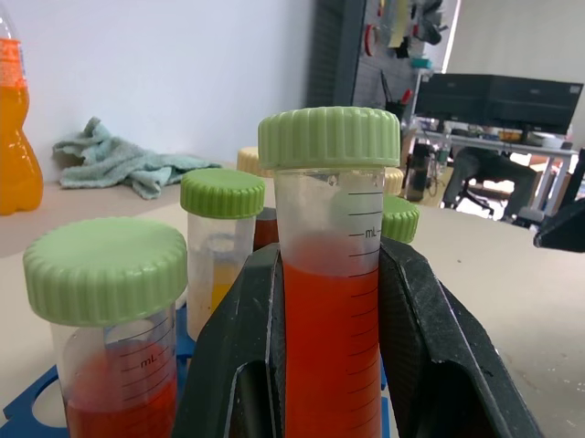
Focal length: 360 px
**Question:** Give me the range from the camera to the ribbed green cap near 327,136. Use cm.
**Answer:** about 7.4cm

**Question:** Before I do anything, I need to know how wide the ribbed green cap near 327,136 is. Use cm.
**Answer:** about 1.2cm

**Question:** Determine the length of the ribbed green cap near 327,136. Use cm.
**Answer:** about 3.2cm

